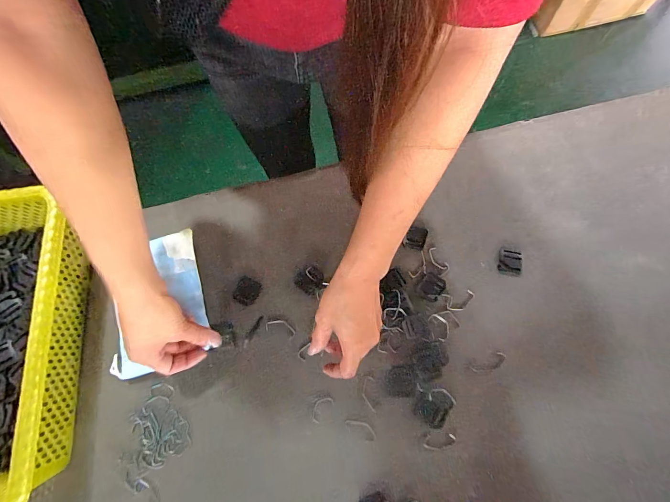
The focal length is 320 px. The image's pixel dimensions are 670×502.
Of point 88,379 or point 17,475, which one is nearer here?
point 17,475

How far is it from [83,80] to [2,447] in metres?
0.425

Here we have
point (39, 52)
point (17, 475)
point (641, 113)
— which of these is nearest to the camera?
point (39, 52)

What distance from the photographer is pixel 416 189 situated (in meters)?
0.269

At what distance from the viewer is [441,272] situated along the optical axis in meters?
0.418

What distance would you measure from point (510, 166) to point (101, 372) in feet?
2.015

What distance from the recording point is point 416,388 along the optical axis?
1.258 ft

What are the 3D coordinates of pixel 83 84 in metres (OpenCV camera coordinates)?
(-0.193, -0.128, 0.246)

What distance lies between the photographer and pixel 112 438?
1.276 feet

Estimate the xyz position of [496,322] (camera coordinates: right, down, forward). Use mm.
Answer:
(205, 91, 408)

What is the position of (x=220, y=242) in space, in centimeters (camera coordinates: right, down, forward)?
(-15.8, -1.2, 44.5)

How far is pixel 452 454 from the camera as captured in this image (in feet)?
1.206

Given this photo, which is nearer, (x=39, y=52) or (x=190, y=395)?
(x=39, y=52)

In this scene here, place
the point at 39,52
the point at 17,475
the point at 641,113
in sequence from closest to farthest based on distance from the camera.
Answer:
the point at 39,52 < the point at 17,475 < the point at 641,113

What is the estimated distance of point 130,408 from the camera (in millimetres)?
397

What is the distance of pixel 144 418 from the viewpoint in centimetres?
39.4

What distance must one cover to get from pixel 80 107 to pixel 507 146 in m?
0.492

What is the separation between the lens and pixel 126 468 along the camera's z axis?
377 mm

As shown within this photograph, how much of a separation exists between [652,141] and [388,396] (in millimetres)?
521

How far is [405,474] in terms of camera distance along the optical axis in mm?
361

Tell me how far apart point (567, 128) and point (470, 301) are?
0.970 feet

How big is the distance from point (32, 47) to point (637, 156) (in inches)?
26.98

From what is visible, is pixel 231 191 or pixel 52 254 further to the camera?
pixel 231 191
